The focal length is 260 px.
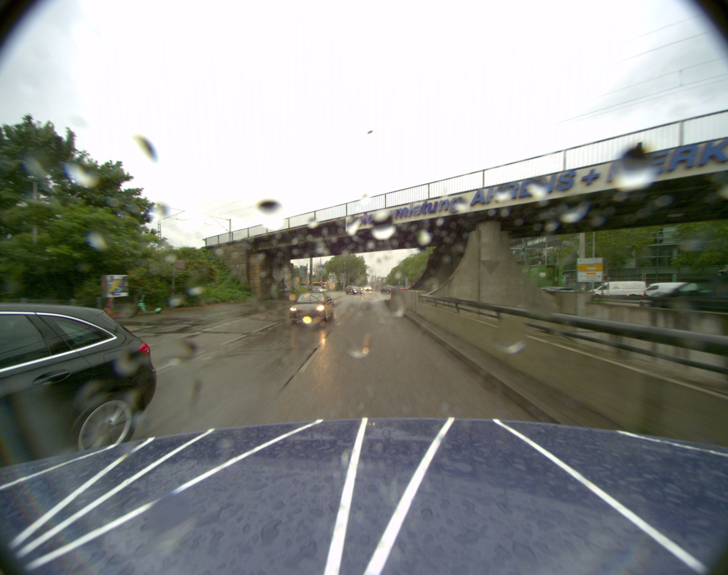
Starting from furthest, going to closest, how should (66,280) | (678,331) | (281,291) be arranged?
1. (281,291)
2. (66,280)
3. (678,331)

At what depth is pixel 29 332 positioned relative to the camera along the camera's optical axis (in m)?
2.08

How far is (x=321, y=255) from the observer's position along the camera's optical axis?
31929mm

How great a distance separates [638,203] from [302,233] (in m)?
21.1

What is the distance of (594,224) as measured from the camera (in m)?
16.8

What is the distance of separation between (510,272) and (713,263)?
183 feet

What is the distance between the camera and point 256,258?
25.3 m

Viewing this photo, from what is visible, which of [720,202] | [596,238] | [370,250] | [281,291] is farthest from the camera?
[596,238]

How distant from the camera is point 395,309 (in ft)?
55.9

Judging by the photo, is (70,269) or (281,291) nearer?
(70,269)

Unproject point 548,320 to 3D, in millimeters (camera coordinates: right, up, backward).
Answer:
(9571, -1562, -13372)

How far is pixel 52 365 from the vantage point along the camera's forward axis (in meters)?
2.09

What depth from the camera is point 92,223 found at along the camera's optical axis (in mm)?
12951

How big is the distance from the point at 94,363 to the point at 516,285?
15.2 m

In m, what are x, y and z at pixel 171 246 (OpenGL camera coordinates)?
(-13.83, 3.11, -18.27)

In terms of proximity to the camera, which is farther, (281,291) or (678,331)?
(281,291)

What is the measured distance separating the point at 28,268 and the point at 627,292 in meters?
57.2

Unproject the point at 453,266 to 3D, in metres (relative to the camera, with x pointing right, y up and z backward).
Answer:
(6.10, 1.67, -17.72)

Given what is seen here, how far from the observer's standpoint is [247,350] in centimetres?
722

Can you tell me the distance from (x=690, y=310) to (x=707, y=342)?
3.57ft

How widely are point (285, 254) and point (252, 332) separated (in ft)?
67.5

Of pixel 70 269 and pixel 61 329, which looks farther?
pixel 70 269

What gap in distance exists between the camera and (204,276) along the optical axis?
17.3 meters
